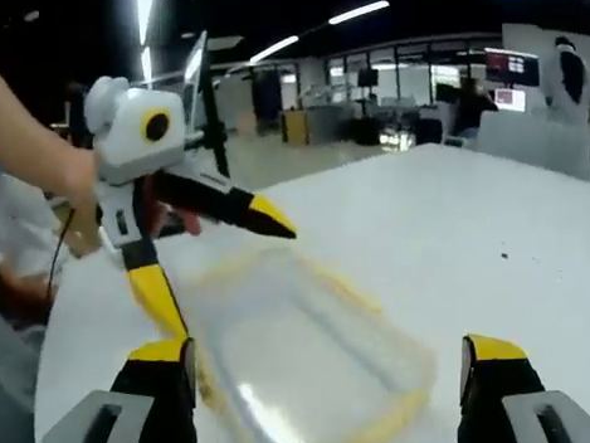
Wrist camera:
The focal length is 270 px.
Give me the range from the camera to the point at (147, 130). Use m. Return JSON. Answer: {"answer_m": 0.169}
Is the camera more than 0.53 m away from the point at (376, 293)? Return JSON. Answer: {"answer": false}
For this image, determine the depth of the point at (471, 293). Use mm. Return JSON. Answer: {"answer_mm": 227}
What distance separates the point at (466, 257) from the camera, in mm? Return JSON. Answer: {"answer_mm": 282}
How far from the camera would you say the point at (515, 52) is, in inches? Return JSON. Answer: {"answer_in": 64.3}
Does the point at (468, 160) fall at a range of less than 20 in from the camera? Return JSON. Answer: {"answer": false}
